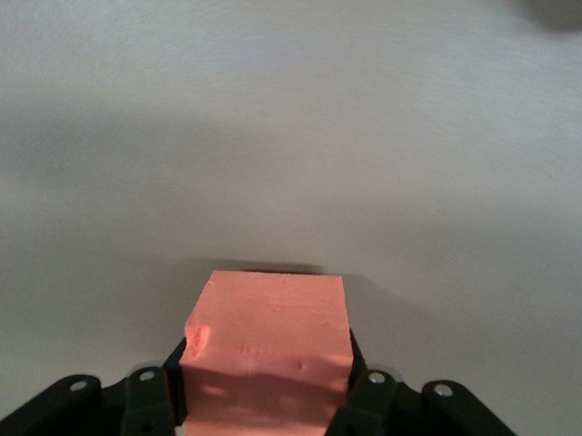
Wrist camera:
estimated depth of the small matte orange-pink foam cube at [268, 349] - 12 centimetres
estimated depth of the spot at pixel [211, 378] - 12 centimetres
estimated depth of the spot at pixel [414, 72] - 16 centimetres
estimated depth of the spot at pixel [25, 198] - 19 centimetres
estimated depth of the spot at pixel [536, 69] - 15 centimetres
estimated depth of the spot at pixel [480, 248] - 18 centimetres
